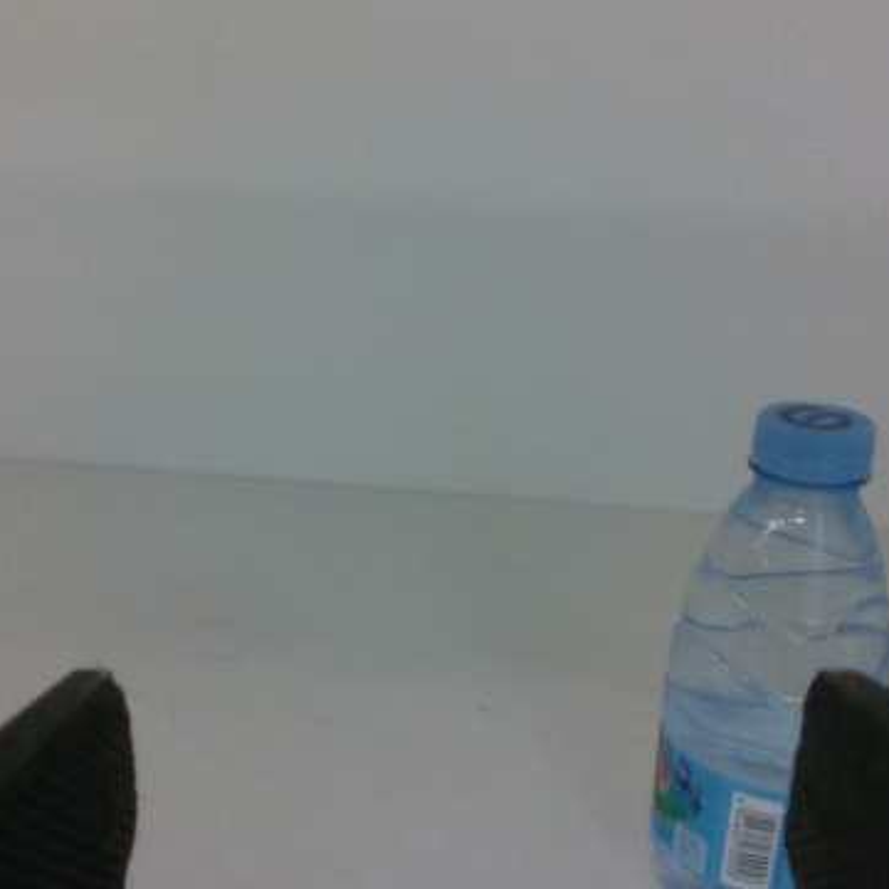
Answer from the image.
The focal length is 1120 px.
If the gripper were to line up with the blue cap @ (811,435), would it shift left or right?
I'd say right.

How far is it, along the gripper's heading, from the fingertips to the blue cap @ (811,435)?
Approx. 184 millimetres.

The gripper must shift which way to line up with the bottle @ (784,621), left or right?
Confirmed: right.

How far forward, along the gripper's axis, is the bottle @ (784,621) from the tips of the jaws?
Roughly 175 millimetres.

